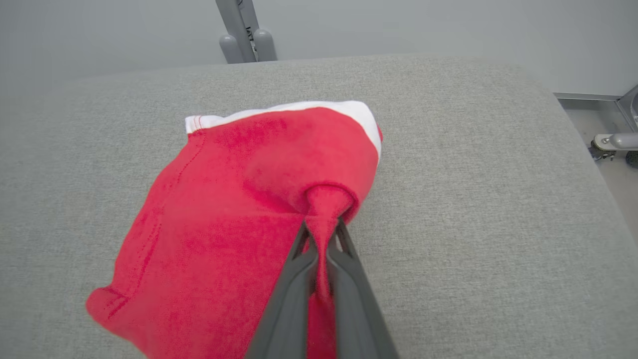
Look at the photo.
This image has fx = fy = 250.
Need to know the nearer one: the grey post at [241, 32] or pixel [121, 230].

pixel [121, 230]

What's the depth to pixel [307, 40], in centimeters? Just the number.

54.3

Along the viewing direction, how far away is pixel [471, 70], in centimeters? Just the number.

28.3

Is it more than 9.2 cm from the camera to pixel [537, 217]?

yes

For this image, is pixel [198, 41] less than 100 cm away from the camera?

yes

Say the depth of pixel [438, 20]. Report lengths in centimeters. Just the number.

50.5

